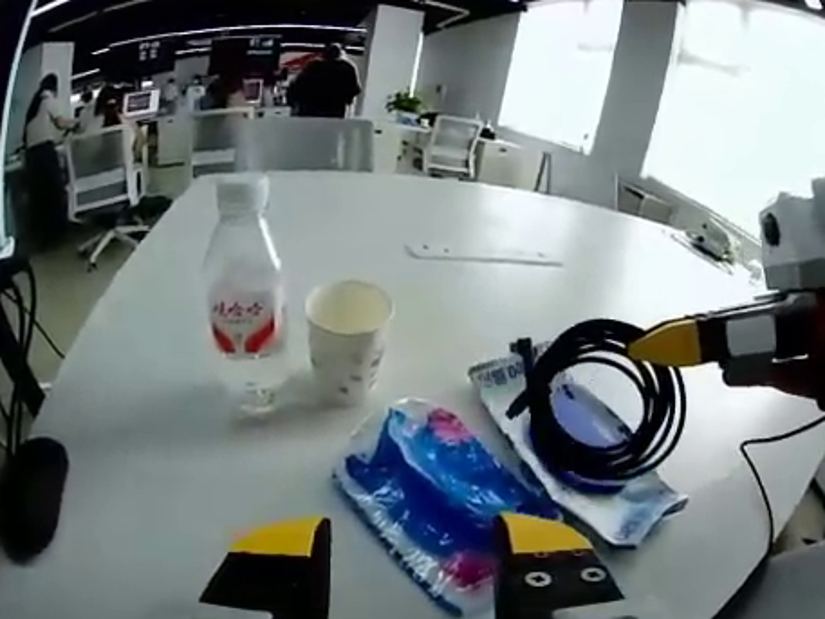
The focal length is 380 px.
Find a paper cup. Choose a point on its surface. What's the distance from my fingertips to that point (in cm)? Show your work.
Where the fingertips would meet: pixel (405, 499), depth ≈ 12.4 cm
Paper cup: pixel (351, 311), depth ≈ 31.0 cm
Forward = object depth - fingertip depth = 31.0 - 12.4 = 18.6 cm
Right of the fingertips ≈ -4.8 cm
Down from the fingertips ≈ -8.4 cm
Straight-line distance = sqrt(forward^2 + right^2 + down^2) = sqrt(18.6^2 + (-4.8)^2 + (-8.4)^2) = 21.0 cm
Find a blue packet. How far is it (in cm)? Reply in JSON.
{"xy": [426, 486], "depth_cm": 23.1}
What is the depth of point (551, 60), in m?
3.038
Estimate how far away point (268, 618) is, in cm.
6.1
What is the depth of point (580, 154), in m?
2.946
